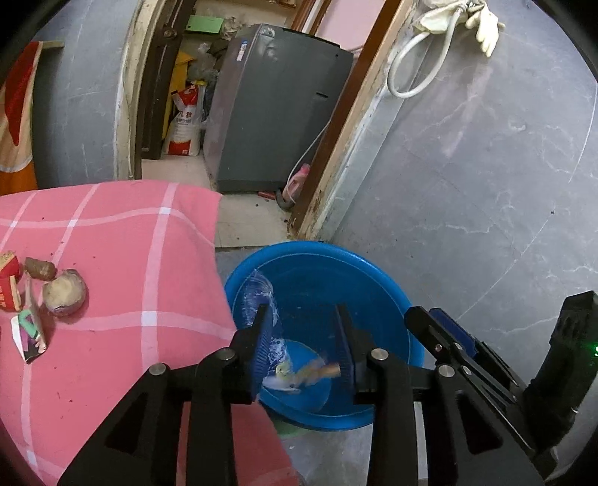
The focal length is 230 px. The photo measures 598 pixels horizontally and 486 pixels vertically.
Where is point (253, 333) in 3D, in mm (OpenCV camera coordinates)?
(-20, 35, 92)

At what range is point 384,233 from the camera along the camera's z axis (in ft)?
2.54

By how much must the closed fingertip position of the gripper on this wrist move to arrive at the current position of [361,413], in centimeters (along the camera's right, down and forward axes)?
(6.2, 13.0, 5.6)

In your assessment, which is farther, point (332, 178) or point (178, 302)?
point (332, 178)

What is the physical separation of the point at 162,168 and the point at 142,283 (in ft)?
4.33

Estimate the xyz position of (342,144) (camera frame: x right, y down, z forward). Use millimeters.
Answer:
(150, -378, 739)

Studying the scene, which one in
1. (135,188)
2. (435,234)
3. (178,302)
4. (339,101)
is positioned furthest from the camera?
(339,101)

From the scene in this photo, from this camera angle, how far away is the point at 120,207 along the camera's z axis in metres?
0.16

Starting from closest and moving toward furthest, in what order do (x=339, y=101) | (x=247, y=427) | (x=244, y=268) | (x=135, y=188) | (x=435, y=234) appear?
(x=247, y=427) → (x=135, y=188) → (x=244, y=268) → (x=435, y=234) → (x=339, y=101)

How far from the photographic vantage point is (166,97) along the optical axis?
0.92m

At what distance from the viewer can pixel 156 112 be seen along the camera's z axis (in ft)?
3.12

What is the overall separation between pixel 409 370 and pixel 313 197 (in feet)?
2.86

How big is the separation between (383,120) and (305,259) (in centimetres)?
63.2

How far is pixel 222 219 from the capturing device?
0.97 meters

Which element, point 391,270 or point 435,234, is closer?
point 435,234

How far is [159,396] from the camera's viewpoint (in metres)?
0.05

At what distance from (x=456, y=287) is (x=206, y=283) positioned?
637 millimetres

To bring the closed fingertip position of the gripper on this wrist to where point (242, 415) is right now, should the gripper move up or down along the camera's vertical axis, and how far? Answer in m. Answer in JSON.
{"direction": "down", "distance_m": 0.052}

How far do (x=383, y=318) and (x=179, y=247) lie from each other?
30.6 centimetres

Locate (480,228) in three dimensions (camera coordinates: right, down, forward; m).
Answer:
(0.473, -0.062, 0.464)

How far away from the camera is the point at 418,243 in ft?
2.13

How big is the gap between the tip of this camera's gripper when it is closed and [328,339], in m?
0.37

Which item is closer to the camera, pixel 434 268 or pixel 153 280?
pixel 153 280

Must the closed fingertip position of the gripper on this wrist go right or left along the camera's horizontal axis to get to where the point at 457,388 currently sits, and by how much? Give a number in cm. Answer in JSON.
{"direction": "right", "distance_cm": 5.4}

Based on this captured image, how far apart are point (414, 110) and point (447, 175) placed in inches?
10.50

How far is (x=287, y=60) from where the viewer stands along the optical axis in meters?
0.70

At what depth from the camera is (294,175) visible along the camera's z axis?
3.769ft
